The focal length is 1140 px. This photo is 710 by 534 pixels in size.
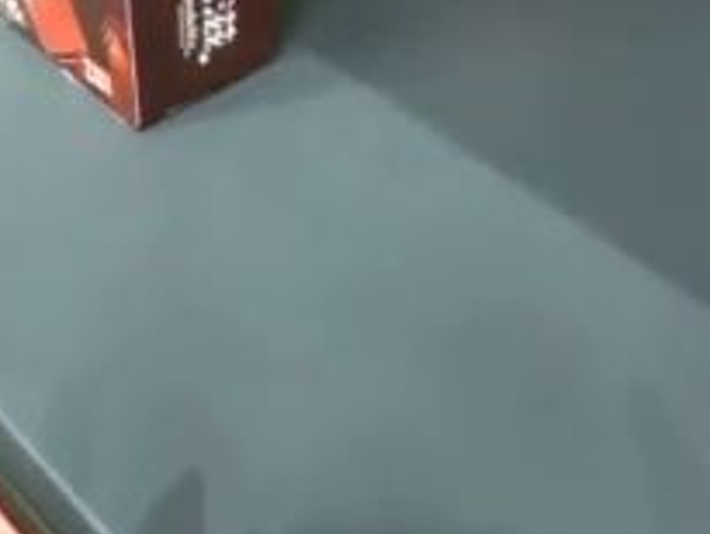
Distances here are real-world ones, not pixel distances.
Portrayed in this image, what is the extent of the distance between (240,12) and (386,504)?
0.522 feet

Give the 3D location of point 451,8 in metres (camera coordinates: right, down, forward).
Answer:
(0.032, -0.087, 0.381)

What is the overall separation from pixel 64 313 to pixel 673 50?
8.35 inches

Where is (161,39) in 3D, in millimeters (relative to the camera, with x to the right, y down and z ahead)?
(-55, -65, 319)

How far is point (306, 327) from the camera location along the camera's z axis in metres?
0.283

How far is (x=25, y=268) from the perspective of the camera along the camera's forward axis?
0.965 feet

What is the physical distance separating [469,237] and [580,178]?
0.134 ft

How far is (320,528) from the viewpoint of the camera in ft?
0.802

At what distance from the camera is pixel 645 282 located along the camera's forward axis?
29.7cm

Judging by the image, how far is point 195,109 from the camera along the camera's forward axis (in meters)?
0.342

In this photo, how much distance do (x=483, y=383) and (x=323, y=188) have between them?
78mm

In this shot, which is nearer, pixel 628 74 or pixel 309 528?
pixel 309 528

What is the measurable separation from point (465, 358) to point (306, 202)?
0.220ft

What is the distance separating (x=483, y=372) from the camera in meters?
0.275

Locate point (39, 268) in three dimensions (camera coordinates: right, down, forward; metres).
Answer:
(-0.083, 0.000, 0.294)

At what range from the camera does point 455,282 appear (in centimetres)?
29.5

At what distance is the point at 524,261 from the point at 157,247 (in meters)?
0.097

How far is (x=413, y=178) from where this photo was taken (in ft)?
1.055

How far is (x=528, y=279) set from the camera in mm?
297

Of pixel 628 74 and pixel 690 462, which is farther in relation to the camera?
pixel 628 74
